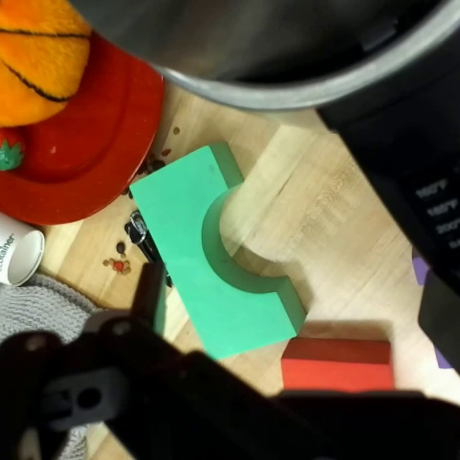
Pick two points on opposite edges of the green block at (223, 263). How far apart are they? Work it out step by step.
Physical size ≈ 15.2 cm
Edge pixels: (176, 161), (261, 345)
Size in pixels = sqrt((261 - 176)^2 + (345 - 161)^2) = 203 px
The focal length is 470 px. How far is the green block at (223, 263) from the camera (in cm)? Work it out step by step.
Depth = focal length * physical size / size in pixels = 470 * 15.2 / 203 = 35.2 cm
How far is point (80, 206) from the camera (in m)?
0.40
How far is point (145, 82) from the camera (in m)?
0.36
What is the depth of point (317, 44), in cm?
11.4
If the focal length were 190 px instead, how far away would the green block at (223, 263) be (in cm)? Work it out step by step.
Depth = focal length * physical size / size in pixels = 190 * 15.2 / 203 = 14.2 cm
